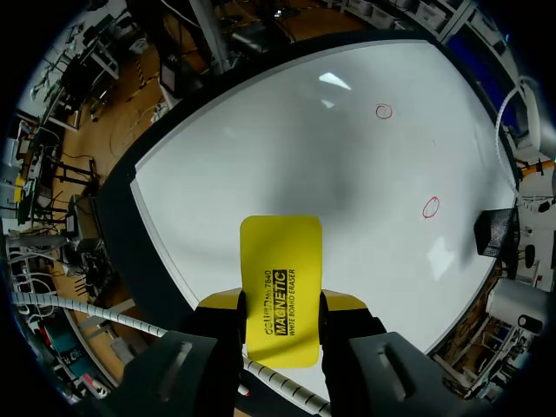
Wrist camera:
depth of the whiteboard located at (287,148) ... 21.6 cm.
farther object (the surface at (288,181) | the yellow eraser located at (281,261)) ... The surface at (288,181).
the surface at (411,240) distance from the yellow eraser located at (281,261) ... 21.0 cm.
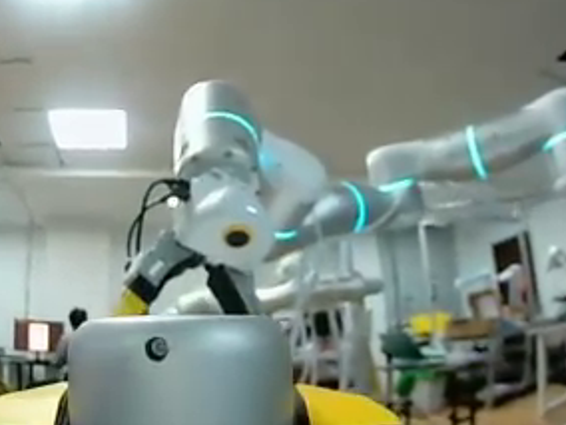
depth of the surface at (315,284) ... 160.5 cm.
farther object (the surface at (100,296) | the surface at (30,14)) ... The surface at (100,296).
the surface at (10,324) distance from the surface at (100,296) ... 112.0 cm.
